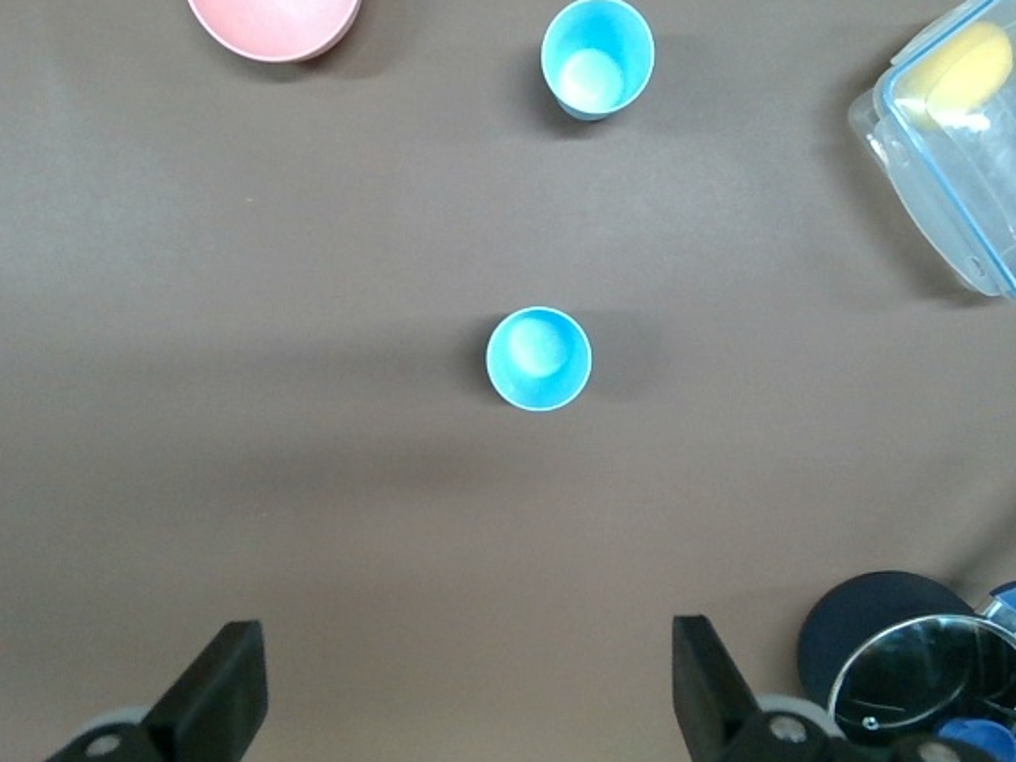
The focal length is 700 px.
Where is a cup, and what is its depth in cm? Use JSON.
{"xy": [597, 49], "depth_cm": 52.9}
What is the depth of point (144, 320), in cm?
59.8
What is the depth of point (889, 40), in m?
0.53
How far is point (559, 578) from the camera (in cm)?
61.9
